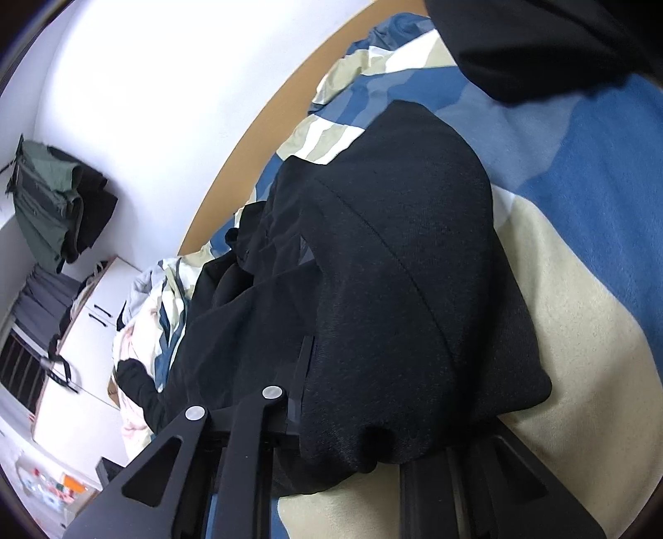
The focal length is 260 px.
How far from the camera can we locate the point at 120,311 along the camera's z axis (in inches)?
45.08

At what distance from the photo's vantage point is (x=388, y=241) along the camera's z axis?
0.250 feet

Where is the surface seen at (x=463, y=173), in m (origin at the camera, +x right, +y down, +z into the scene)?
(0.050, -0.042, 0.083)

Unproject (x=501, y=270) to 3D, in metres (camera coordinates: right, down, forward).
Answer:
(0.061, -0.004, 0.080)

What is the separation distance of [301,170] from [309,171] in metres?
0.015

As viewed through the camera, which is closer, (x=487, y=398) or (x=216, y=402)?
(x=487, y=398)

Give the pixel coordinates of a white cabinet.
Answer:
(83, 353)

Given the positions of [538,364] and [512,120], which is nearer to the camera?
[538,364]

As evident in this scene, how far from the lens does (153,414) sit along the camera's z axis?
22.87 inches

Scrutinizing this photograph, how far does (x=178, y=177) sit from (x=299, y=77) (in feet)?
2.345

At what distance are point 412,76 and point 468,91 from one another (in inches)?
7.39

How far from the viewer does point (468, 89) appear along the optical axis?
0.550 ft

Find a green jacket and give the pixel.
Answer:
(46, 195)

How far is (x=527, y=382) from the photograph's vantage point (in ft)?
0.200

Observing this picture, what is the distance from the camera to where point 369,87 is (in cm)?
40.9

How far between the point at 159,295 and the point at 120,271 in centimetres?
79.4

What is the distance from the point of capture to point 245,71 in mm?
691

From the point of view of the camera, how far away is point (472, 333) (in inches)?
2.49
